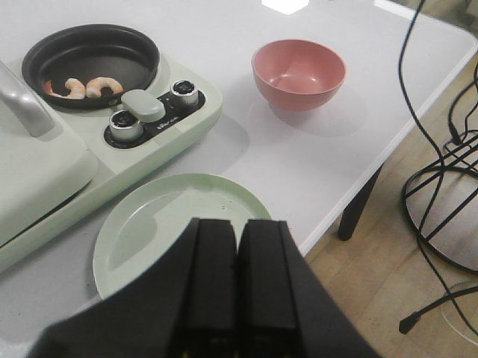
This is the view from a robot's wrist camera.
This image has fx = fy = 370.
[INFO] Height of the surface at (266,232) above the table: 269 mm
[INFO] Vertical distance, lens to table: 362 mm
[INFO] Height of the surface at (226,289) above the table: 282 mm
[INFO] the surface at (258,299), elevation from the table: 285 mm
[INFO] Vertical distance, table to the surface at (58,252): 0 mm
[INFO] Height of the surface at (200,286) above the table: 281 mm
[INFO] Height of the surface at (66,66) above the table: 54 mm
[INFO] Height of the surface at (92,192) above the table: 57 mm
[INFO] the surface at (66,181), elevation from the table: 91 mm
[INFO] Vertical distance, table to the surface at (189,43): 0 mm
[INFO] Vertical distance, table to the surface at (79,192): 61 mm
